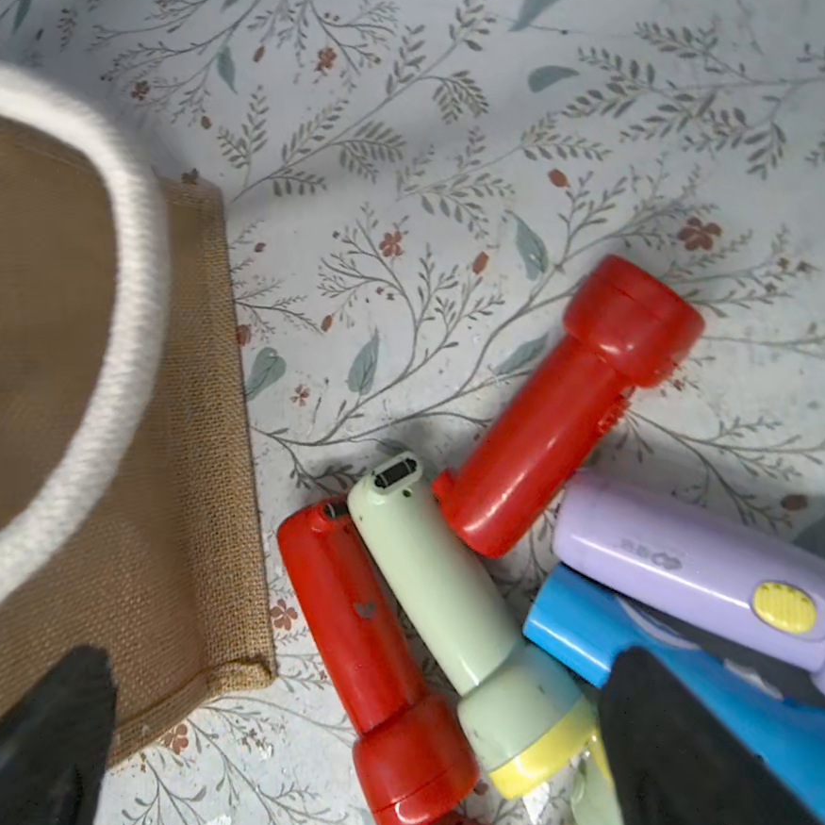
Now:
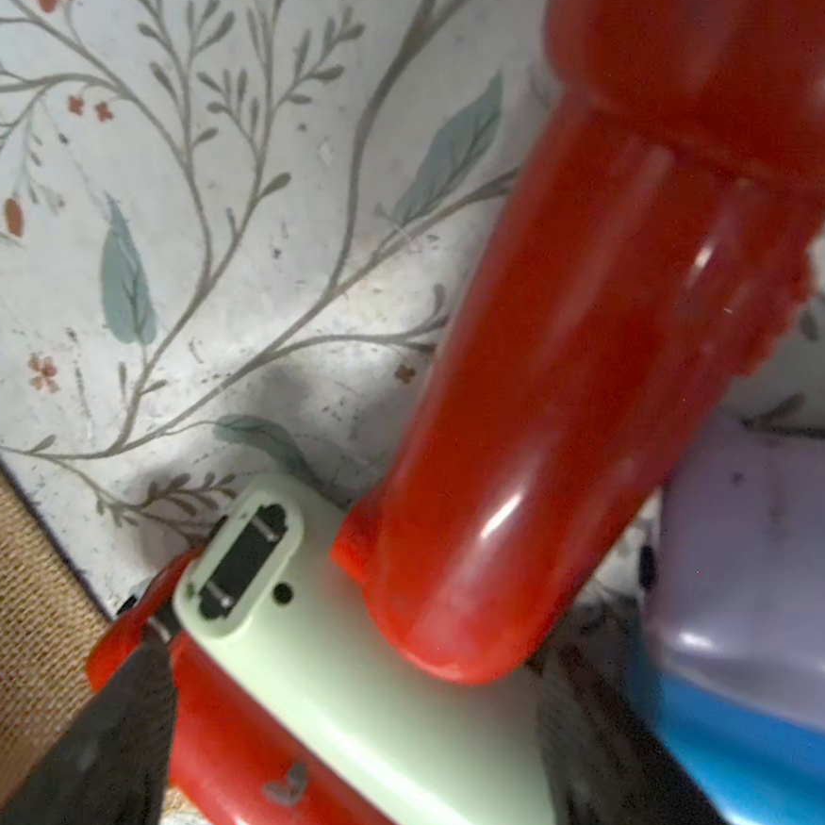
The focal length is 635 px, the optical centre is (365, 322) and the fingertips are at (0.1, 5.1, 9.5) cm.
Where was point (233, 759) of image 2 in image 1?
[338, 590]
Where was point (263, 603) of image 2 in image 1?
[398, 492]
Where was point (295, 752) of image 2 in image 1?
[371, 593]
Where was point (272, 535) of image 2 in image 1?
[409, 468]
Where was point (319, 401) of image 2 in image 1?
[434, 442]
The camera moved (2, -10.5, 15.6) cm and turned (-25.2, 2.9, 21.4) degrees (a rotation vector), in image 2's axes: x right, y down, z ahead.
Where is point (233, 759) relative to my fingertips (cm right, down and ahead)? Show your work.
Same point in image 1: (338, 590)
Lens distortion: small
Without the rotation = (338, 590) rotated by (25.2, -2.9, -21.4) degrees = (352, 300)
Disparity in y = 300 - 759 = -459 px
Pixels from centre = 300 - 322 = -22 px
Depth = (focal length * move down - pixels from centre * move ahead) / disparity = (635 * (-10.5) - (-22) * 15.6) / (-459) = (-6667.5 - (-343.2)) / (-459) = -6324.3 / (-459) = 13.8 cm
Right of the camera ≈ -2.9 cm
Down from the camera ≈ 8.9 cm
Offset = (right, down, depth) - fingertips = (-2.9, 8.9, 13.8) - (0.1, 5.1, 9.5) = (-3.0, 3.8, 4.3) cm
Between the fingers? no
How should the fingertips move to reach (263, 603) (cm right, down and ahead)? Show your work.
Same point in image 1: (398, 492)
Lens distortion: small
Without the rotation = (398, 492) rotated by (25.2, -2.9, -21.4) degrees = (373, 196)
Disparity in y = 196 - 603 = -407 px
Pixels from centre = 196 - 322 = -126 px
Depth = (focal length * move down - pixels from centre * move ahead) / disparity = (635 * (-10.5) - (-126) * 15.6) / (-407) = (-6667.5 - (-1965.6)) / (-407) = -4701.9 / (-407) = 11.6 cm
Right of the camera ≈ -1.8 cm
Down from the camera ≈ 4.8 cm
Offset = (right, down, depth) - fingertips = (-1.8, 4.8, 11.6) - (0.1, 5.1, 9.5) = (-1.9, -0.3, 2.1) cm
Between the fingers? no
